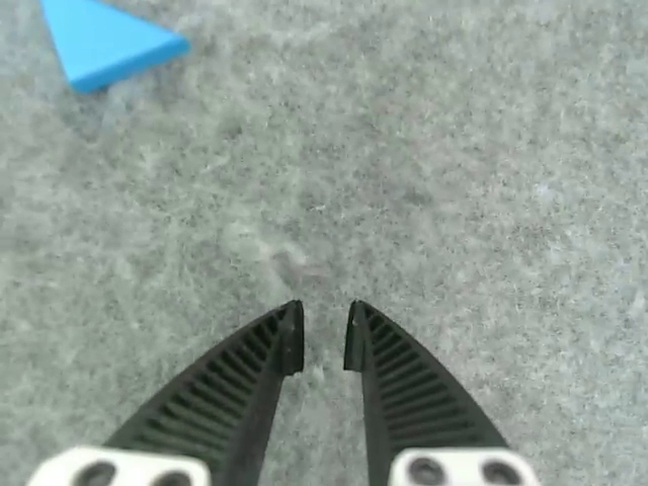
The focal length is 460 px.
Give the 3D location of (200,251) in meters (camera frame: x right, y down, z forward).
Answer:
(-0.040, 0.003, 0.140)

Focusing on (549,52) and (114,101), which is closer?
(114,101)

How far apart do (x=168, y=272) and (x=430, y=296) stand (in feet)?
0.28

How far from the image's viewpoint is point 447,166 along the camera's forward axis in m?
0.17

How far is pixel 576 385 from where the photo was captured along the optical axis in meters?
0.16

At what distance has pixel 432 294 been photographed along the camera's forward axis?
6.15 inches

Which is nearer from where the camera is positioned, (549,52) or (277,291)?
(277,291)

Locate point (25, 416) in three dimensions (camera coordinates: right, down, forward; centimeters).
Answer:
(-8.2, 4.6, 12.2)

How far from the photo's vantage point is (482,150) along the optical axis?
170mm

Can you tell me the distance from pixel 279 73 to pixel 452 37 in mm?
69

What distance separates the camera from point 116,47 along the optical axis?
13.3cm

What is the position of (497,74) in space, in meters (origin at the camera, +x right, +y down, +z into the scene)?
(0.064, -0.065, 0.177)

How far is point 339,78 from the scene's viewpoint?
0.16 meters

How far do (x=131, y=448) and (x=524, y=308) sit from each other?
135 mm

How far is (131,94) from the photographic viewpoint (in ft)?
0.47

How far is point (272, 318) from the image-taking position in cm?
12.1

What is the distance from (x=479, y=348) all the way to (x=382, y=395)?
2.90 inches

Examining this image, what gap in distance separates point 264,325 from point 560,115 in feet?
0.47

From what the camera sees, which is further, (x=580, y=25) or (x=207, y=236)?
(x=580, y=25)

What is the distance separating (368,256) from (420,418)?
71mm

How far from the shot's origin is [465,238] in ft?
0.53
